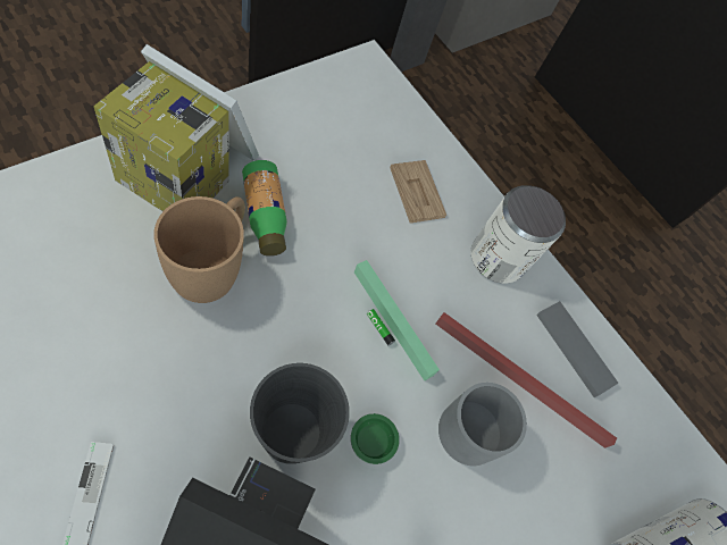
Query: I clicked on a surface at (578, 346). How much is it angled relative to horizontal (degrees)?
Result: around 0 degrees
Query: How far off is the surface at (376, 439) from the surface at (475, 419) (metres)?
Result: around 0.11 m
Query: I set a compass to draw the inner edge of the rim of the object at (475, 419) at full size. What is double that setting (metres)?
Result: around 0.06 m
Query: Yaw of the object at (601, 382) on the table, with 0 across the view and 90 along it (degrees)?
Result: around 60 degrees
